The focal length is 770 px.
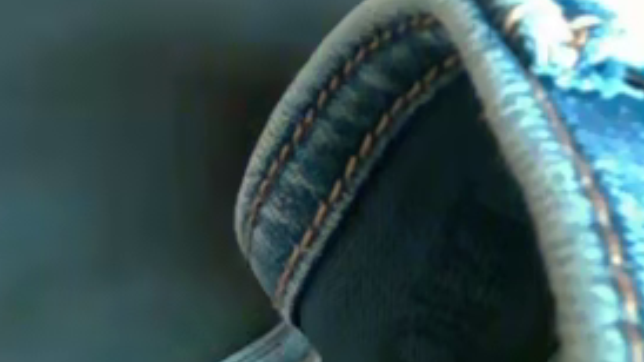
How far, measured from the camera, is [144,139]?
24.5 centimetres

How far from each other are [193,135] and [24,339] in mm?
83

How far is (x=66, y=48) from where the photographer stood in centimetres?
24.2

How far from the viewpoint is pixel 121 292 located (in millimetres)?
250

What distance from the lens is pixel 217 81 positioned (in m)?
0.243

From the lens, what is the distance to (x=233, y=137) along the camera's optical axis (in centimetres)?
24.4

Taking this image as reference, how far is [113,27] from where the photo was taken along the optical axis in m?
0.242

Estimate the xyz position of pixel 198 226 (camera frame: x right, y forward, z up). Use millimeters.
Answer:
(-38, 246, -14)

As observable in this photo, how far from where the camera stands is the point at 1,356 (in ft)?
0.821

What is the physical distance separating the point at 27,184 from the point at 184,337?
68 millimetres

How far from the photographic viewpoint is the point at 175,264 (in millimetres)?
249

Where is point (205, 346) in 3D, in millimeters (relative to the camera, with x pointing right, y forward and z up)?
(-37, 254, -54)

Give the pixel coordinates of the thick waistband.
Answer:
[560, 212]
